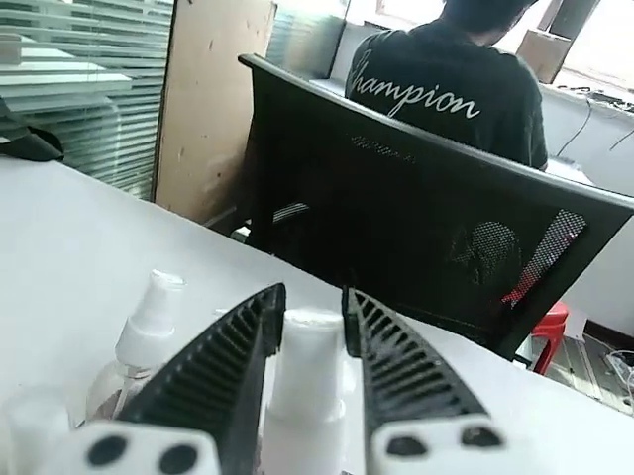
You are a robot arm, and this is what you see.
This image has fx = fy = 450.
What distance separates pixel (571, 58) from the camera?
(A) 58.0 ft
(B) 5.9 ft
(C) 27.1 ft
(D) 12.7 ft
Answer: B
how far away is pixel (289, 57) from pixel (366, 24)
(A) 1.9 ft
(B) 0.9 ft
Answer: A
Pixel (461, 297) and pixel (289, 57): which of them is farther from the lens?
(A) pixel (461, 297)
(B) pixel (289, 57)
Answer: B
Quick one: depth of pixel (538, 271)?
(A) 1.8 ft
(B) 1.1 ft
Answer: A
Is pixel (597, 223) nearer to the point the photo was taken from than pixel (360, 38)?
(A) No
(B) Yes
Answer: B
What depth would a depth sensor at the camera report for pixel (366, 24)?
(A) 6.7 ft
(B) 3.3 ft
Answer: A
